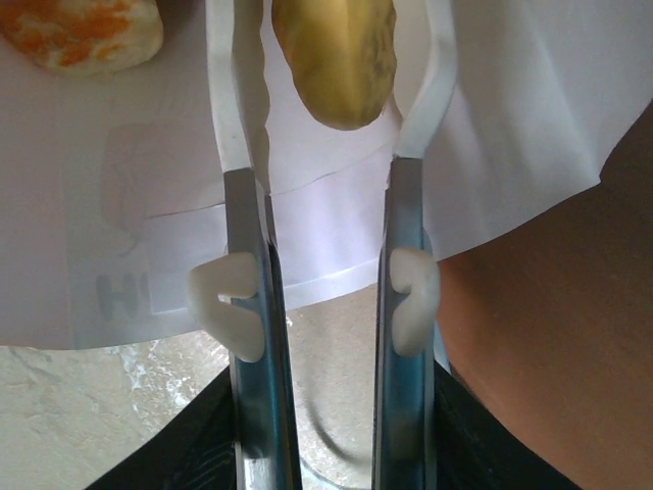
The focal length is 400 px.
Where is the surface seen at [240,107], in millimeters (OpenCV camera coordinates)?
(-20, -31, 91)

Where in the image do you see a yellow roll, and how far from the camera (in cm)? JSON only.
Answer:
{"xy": [336, 46], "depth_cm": 10.5}

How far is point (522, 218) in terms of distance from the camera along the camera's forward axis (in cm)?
16.7

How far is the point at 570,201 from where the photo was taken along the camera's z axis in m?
0.163

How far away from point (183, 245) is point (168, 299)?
0.029m

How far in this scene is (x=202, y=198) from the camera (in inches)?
7.41

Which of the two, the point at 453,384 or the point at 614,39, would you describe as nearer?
the point at 453,384

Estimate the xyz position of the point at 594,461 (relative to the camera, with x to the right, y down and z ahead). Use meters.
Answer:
(0.107, 0.088, 0.158)

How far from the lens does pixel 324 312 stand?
188mm

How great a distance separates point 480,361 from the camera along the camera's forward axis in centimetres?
17.0

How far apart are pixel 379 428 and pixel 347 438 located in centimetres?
12.6

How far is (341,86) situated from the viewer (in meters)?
0.109

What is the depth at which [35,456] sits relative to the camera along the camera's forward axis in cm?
22.5

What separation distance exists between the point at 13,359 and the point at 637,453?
31.4cm

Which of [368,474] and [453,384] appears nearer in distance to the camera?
[453,384]

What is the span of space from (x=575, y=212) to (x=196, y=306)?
156 mm

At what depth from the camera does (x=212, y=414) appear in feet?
0.227

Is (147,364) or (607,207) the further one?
(147,364)
